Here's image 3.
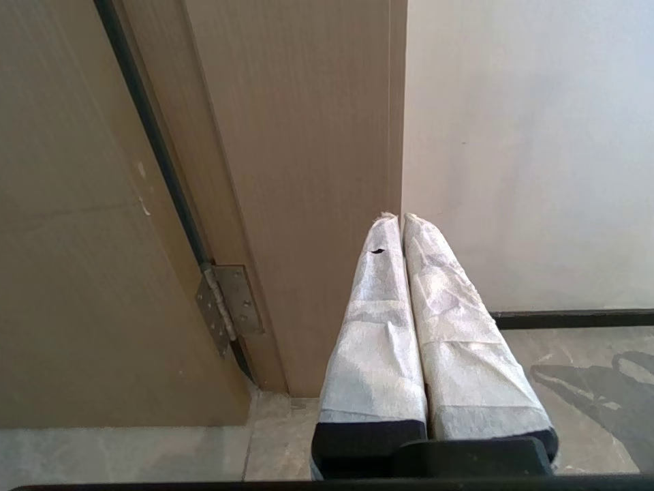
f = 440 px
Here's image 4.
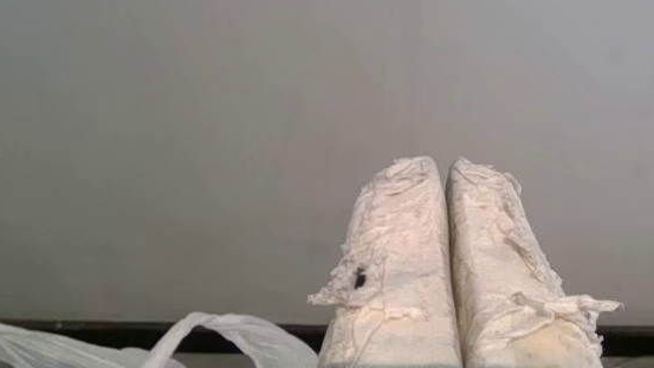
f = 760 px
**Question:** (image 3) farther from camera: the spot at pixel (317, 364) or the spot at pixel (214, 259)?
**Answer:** spot at pixel (317, 364)

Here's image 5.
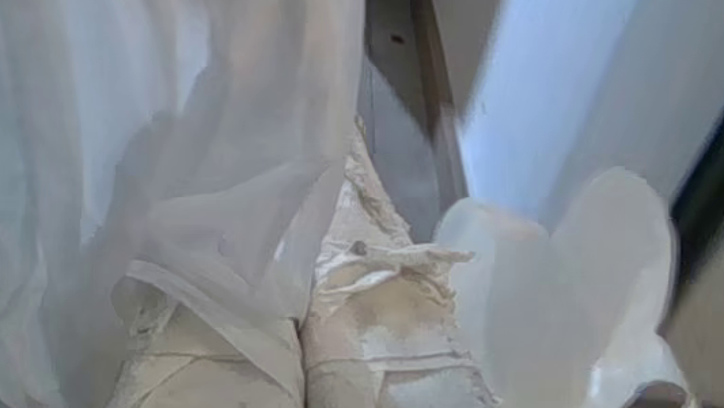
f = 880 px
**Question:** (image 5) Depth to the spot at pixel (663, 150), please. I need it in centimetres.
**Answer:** 72.0

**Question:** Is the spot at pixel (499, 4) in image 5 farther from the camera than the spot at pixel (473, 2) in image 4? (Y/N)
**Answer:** Y

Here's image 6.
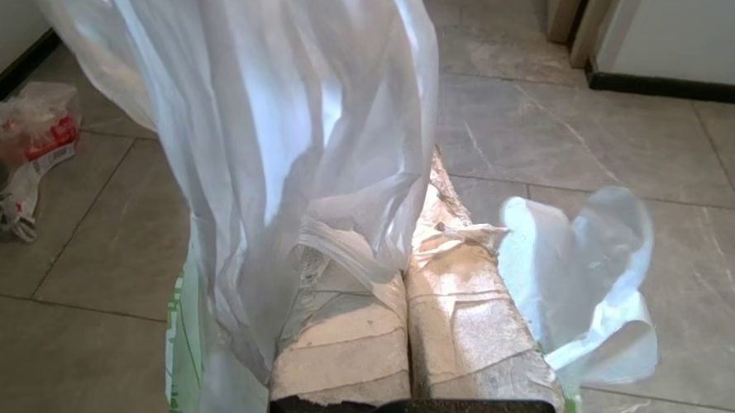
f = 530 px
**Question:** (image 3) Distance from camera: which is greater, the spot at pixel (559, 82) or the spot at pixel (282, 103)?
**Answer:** spot at pixel (559, 82)

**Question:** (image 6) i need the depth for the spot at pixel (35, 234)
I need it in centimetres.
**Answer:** 90.8

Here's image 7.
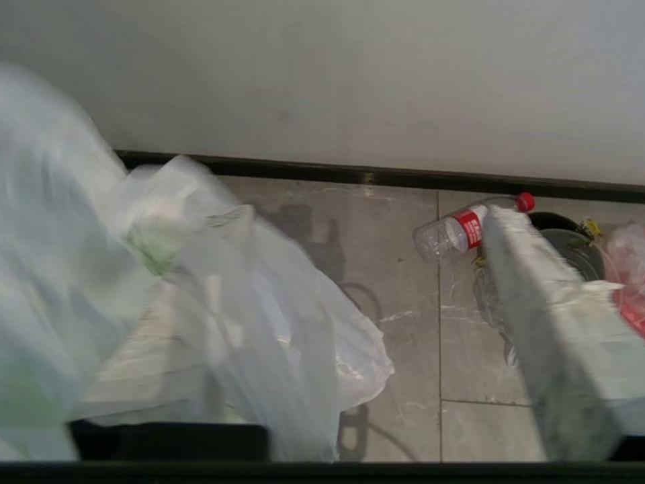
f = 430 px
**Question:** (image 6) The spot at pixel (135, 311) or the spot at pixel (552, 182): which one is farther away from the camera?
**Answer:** spot at pixel (552, 182)

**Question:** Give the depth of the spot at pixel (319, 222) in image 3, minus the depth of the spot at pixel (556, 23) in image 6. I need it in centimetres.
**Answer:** -86.6

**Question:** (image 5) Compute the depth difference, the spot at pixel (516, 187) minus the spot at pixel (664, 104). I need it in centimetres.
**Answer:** 15.1

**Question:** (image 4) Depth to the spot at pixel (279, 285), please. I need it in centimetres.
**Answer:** 84.3

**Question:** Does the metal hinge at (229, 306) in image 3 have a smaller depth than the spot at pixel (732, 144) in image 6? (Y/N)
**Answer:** Y

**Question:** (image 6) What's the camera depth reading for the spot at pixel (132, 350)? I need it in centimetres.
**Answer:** 78.0

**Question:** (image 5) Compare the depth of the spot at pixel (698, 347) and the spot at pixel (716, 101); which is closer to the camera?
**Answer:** spot at pixel (716, 101)

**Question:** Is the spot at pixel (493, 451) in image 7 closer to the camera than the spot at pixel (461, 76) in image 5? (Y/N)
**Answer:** Y

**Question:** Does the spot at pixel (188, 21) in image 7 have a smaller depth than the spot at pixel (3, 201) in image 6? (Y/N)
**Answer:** Y

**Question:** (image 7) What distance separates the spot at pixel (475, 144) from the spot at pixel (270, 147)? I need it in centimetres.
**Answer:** 32.3

